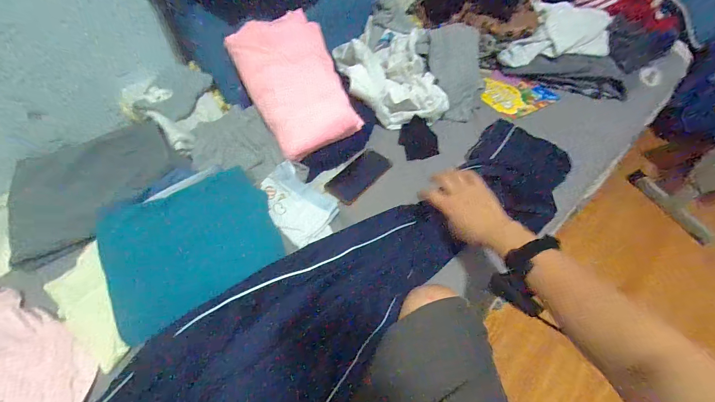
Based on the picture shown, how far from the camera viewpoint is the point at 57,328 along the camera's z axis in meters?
0.494

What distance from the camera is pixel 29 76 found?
655 millimetres

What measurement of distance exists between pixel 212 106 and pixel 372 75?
15.25 inches

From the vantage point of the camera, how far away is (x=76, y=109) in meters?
0.712

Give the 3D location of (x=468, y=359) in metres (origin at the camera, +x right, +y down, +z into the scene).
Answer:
(0.146, 0.208, 0.432)

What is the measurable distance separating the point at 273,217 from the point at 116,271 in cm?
26.0

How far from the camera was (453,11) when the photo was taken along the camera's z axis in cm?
102.0

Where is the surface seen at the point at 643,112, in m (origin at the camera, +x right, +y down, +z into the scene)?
(0.943, -0.294, 1.088)

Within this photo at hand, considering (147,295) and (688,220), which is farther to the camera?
(688,220)

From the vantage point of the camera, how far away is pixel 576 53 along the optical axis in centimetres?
95.9

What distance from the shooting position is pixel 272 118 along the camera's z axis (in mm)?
681

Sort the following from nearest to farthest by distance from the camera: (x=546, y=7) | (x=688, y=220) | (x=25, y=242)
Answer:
(x=25, y=242) < (x=546, y=7) < (x=688, y=220)

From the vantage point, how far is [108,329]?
1.609 feet

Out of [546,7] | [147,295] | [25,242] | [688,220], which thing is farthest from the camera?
[688,220]

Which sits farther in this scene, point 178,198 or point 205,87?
point 205,87

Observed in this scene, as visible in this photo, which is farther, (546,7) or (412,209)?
(546,7)

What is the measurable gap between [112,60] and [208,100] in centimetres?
21.1

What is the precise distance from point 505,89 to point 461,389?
81.0 cm

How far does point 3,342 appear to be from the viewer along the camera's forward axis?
0.454 metres

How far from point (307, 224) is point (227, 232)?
0.147 m

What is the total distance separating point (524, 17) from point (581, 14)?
0.150 metres

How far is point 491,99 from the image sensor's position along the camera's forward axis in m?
0.910

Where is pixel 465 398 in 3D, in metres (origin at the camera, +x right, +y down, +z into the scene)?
(0.133, 0.243, 0.406)
